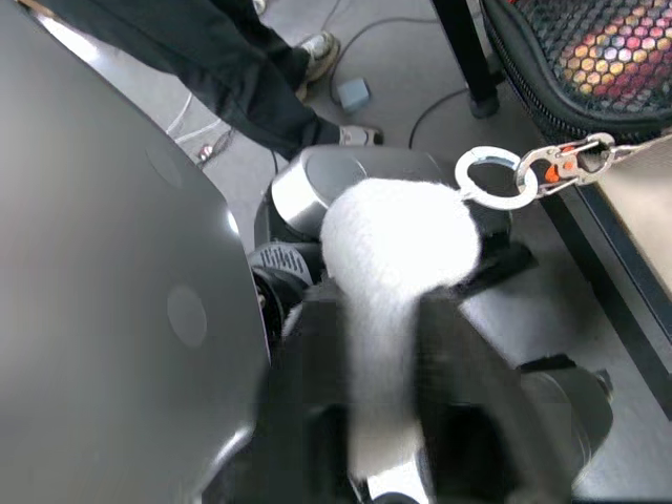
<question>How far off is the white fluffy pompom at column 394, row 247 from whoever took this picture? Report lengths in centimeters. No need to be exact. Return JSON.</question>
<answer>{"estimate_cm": 9}</answer>
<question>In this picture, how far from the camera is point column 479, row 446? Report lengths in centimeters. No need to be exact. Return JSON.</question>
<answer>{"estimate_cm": 6}</answer>
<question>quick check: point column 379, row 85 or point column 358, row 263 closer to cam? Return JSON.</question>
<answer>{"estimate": "point column 358, row 263"}</answer>
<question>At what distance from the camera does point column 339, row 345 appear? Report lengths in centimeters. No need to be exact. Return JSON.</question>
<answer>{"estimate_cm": 7}</answer>
